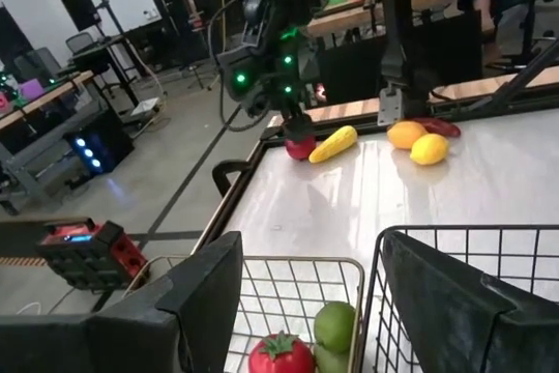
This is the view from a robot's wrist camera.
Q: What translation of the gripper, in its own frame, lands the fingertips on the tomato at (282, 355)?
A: The TCP reaches the tomato at (282, 355) after a tool-frame translation of 1.1 cm left, 21.9 cm down and 16.5 cm forward.
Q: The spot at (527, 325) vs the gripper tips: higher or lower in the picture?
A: In the picture, the spot at (527, 325) appears lower than the gripper tips.
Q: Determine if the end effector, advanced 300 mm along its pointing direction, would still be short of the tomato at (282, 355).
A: nope
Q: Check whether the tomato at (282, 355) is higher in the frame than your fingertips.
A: Nope.
